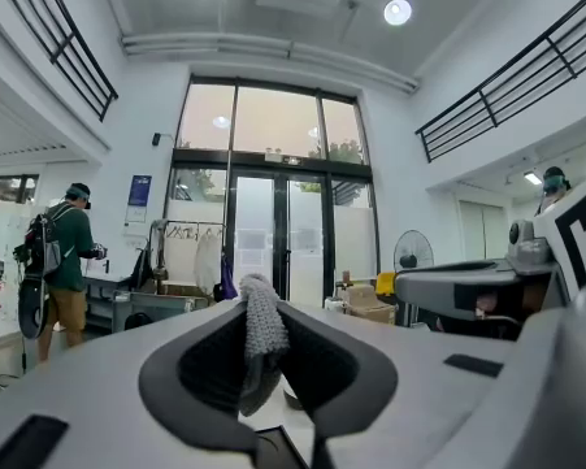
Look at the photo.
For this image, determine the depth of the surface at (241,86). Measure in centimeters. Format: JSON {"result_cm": 301.8}
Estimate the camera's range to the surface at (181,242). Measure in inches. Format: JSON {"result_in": 94.2}
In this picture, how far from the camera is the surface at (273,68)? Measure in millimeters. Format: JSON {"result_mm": 2903}
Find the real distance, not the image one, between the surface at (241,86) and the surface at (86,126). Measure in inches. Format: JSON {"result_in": 108.5}
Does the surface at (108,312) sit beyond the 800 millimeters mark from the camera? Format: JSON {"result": true}
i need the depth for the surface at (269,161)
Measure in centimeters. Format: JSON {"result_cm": 295.1}
